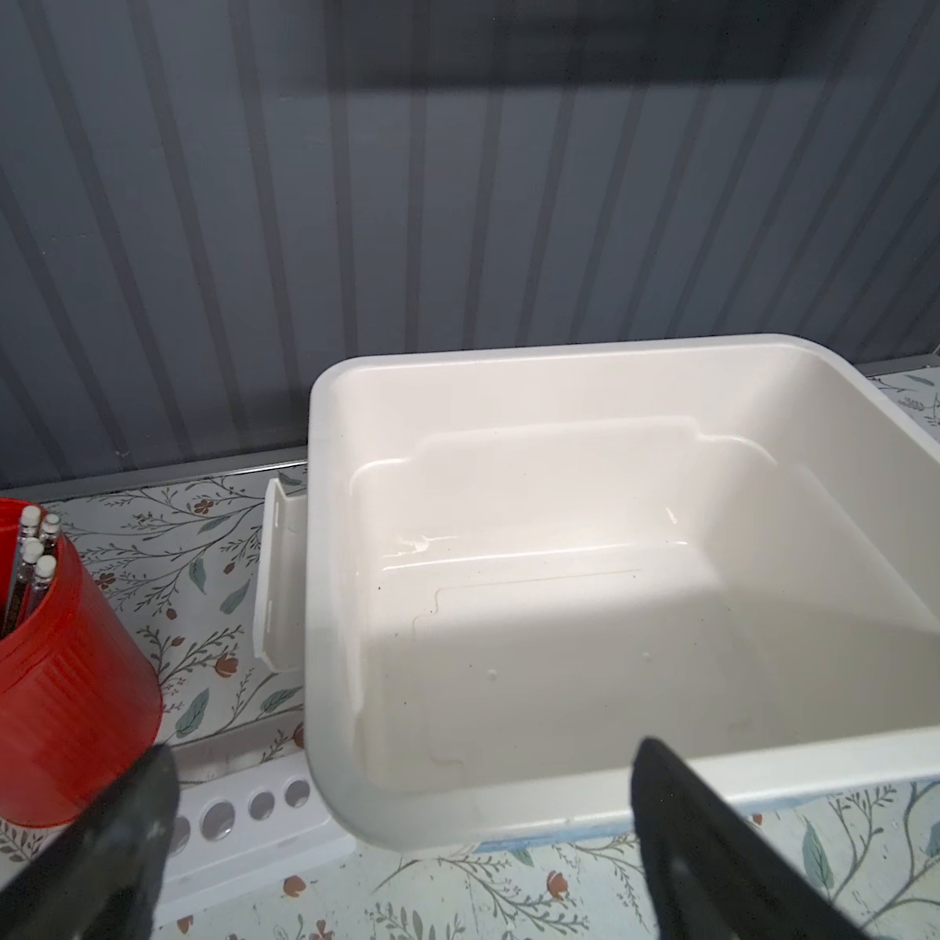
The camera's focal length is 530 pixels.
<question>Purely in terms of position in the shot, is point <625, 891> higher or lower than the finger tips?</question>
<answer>Lower</answer>
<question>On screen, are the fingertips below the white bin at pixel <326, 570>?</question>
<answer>Yes</answer>
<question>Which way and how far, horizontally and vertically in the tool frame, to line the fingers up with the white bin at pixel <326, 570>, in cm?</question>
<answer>2.9 centimeters left; 4.3 centimeters down</answer>
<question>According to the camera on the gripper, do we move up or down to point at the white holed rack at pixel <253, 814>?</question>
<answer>Down</answer>
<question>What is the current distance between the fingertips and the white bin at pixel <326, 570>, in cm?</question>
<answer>12.6 centimeters</answer>
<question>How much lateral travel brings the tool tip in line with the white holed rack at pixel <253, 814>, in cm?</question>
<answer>7.5 centimeters left</answer>
